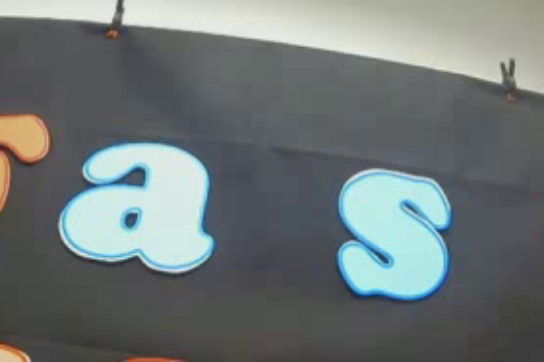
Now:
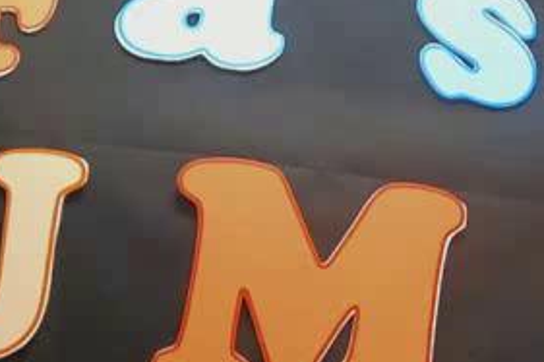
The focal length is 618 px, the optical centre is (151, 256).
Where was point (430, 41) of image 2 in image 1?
[349, 238]
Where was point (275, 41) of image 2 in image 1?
[205, 243]
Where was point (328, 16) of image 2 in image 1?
[255, 217]
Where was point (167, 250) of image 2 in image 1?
out of view
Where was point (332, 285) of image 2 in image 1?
out of view
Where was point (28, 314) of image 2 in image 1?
out of view
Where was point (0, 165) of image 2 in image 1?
out of view
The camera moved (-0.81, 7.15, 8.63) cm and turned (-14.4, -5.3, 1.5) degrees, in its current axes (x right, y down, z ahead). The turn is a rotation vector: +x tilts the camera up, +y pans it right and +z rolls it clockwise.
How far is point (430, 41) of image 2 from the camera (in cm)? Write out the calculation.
Match in image 1: (349, 238)
Lens distortion: too large to triangulate
Depth by eye ≈ 73.0 cm
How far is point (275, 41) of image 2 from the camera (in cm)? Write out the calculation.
Match in image 1: (205, 243)
Lens distortion: too large to triangulate
Depth by eye ≈ 75.9 cm
